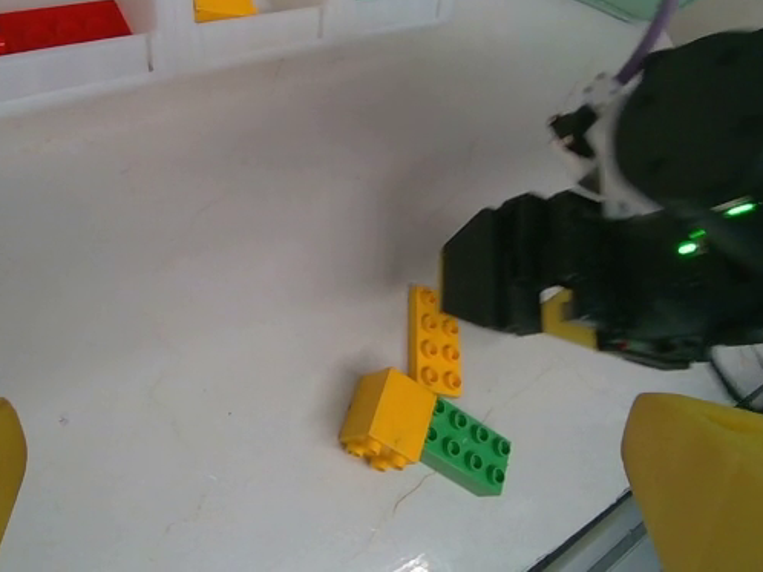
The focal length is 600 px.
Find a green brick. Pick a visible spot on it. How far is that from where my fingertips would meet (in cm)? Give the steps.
Where the fingertips would meet: at (321, 427), depth ~ 9.4 cm
Green brick: at (465, 447), depth ~ 33.1 cm
Ahead = object depth - fingertip depth = 33.1 - 9.4 = 23.7 cm
Right of the fingertips ~ 8.3 cm
Down from the fingertips ~ 9.9 cm
Distance = sqrt(ahead**2 + right**2 + down**2) = sqrt(23.7**2 + 8.3**2 + 9.9**2) = 27.0 cm
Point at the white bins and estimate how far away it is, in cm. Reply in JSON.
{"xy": [51, 89], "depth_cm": 29.1}
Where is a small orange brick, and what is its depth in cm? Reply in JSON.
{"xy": [388, 416], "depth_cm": 30.5}
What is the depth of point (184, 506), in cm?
27.4
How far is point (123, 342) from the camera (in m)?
0.292
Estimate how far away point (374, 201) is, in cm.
40.0
